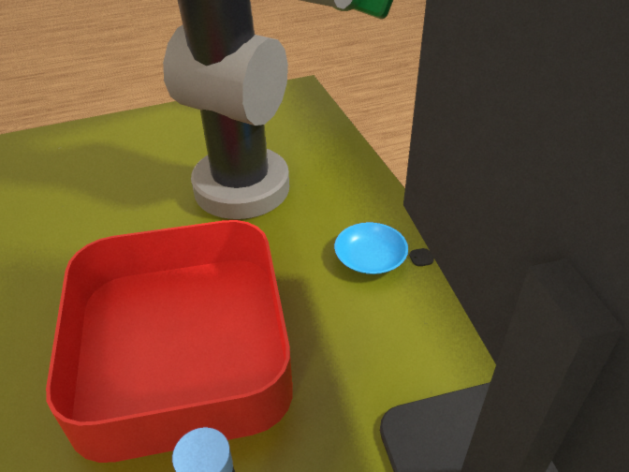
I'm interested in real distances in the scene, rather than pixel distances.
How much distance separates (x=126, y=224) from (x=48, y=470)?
34.6 cm

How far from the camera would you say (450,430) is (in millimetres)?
556

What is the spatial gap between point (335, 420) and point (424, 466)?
0.317ft

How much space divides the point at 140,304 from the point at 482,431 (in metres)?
0.417

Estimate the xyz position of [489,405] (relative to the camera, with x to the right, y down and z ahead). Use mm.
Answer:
(131, 127, 433)

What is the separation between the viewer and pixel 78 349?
63.5 cm

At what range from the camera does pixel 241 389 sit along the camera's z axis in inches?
23.73

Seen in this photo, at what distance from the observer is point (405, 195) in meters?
0.606

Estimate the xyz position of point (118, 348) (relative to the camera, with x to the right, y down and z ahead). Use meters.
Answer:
(-0.215, 0.124, 0.643)

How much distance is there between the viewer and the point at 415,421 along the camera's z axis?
1.849 ft

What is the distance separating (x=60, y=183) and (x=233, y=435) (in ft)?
1.671

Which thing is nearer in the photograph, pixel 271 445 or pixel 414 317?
pixel 271 445

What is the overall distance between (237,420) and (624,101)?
42.1cm

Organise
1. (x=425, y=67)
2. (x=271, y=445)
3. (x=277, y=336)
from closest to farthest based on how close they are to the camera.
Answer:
(x=425, y=67), (x=271, y=445), (x=277, y=336)

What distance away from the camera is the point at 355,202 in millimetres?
827

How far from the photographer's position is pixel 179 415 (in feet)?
1.707

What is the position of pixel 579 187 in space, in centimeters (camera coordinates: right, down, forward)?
(14.9, -2.7, 32.3)

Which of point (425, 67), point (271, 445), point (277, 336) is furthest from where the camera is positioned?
point (277, 336)

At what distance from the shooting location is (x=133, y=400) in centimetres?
59.6

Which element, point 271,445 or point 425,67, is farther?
point 271,445

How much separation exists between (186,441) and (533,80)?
289 millimetres

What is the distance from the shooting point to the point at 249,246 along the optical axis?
0.720 meters
